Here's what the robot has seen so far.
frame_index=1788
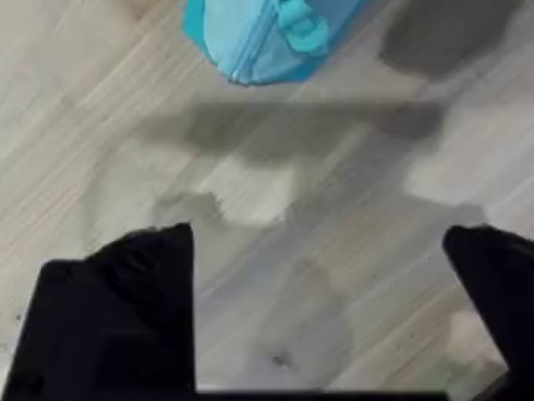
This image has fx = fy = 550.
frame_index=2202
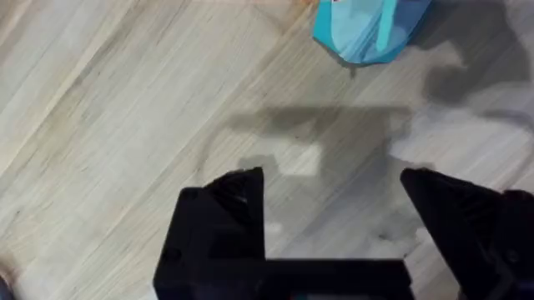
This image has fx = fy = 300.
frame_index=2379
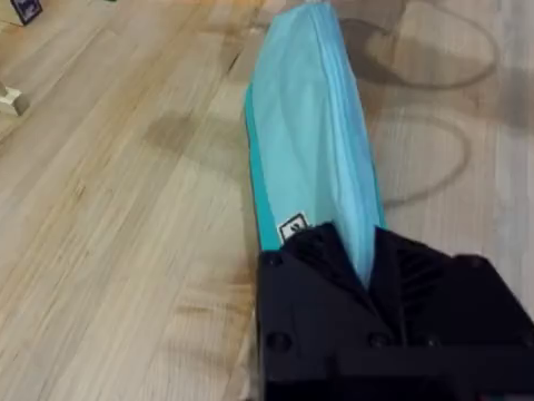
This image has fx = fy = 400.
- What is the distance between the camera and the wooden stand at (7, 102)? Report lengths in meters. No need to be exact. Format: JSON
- {"result_m": 0.31}
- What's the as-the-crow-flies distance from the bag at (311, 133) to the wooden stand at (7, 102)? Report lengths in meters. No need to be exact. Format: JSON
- {"result_m": 0.26}
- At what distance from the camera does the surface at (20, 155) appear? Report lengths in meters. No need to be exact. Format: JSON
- {"result_m": 0.31}
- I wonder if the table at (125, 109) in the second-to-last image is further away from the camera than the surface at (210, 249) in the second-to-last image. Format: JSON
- {"result": true}
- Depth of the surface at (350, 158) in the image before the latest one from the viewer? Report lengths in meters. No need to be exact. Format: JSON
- {"result_m": 0.29}
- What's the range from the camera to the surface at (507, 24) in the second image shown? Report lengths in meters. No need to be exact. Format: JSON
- {"result_m": 0.26}
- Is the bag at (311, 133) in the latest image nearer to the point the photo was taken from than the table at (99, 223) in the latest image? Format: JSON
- {"result": true}
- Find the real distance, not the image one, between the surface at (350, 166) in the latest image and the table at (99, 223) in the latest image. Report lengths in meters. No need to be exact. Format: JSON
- {"result_m": 0.18}
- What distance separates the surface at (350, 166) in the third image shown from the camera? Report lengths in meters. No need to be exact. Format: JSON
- {"result_m": 0.18}
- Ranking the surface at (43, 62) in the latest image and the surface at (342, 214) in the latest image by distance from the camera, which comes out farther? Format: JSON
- {"result": "surface at (43, 62) in the latest image"}
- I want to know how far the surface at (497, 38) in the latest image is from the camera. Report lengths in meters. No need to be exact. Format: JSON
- {"result_m": 0.39}
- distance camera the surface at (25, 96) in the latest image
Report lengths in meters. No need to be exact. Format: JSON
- {"result_m": 0.34}
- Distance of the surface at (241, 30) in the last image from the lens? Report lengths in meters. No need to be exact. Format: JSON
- {"result_m": 0.39}
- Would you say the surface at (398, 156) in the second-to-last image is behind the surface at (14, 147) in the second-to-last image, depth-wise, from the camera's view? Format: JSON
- {"result": false}
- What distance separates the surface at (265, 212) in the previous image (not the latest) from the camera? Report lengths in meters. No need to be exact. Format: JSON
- {"result_m": 0.30}
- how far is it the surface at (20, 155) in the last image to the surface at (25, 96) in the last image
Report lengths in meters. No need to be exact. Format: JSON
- {"result_m": 0.07}
